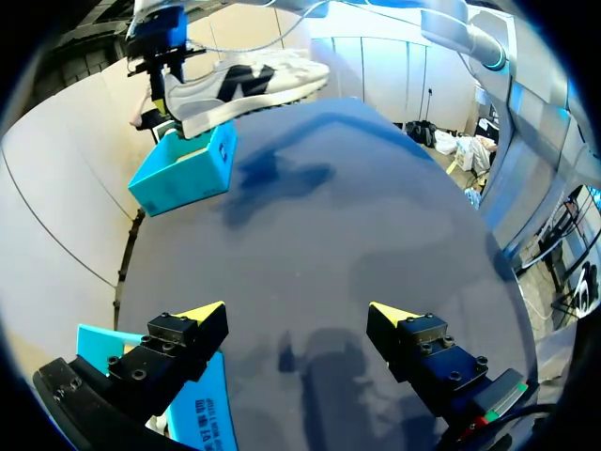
**How far does the spot at (331,338) sit from the spot at (302,64) (centimetres)? Tell me briefly.**
Between the spot at (302,64) and the spot at (331,338), the distance is 44.5 cm.

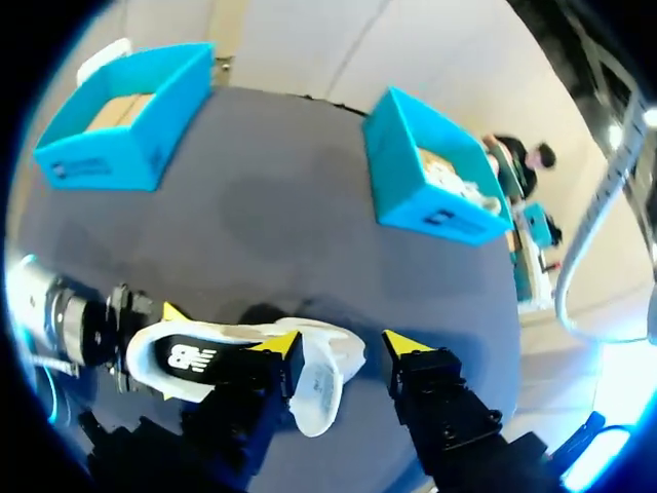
**How far does the spot at (460,111) sit from the spot at (263,309) (centimetres)? Tell me briefly.**
Between the spot at (263,309) and the spot at (460,111), the distance is 239.2 cm.

